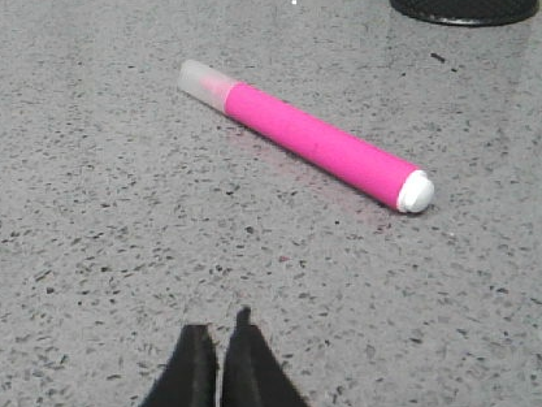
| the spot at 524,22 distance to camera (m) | 0.359 |
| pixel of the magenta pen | 304,135 |
